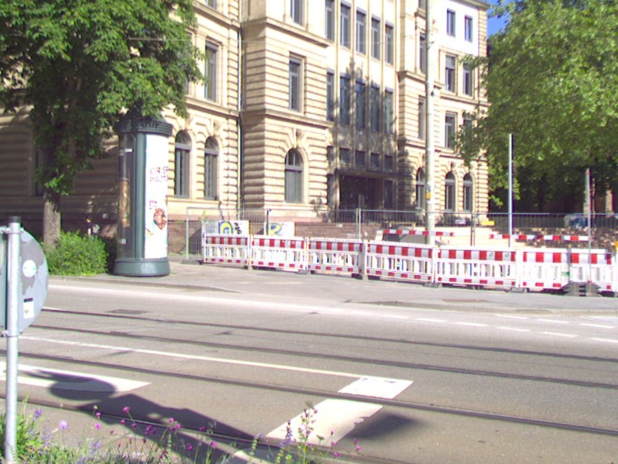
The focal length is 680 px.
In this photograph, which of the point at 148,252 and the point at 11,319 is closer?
the point at 11,319

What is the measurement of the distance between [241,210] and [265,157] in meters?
3.00

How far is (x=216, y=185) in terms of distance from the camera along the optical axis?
1322 inches

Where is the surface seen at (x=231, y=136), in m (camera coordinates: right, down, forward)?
(-3.91, -4.67, 34.01)

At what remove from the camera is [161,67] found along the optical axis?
20.8 m

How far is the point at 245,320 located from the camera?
425 inches

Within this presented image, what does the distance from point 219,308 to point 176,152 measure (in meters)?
19.2

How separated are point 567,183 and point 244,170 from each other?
48.2 m

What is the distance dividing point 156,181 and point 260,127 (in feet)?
49.5

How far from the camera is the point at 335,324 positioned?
10.7 meters

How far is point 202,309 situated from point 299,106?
996 inches

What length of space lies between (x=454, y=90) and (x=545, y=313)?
44.5m

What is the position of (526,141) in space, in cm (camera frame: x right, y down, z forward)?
(946, -389, 3047)

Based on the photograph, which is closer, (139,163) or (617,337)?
(617,337)

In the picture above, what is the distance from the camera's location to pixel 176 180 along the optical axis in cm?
3064

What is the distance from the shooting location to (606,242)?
131 feet

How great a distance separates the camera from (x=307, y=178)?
3685 cm

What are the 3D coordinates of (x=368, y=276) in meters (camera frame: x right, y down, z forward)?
(1.68, 1.24, 19.82)

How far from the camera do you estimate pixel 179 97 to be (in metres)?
21.4

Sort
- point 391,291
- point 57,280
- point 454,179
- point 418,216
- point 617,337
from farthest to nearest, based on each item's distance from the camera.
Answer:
1. point 454,179
2. point 418,216
3. point 57,280
4. point 391,291
5. point 617,337

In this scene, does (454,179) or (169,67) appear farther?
(454,179)

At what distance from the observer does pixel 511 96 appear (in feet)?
99.6

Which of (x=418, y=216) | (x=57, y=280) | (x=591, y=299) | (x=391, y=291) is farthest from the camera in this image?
(x=418, y=216)
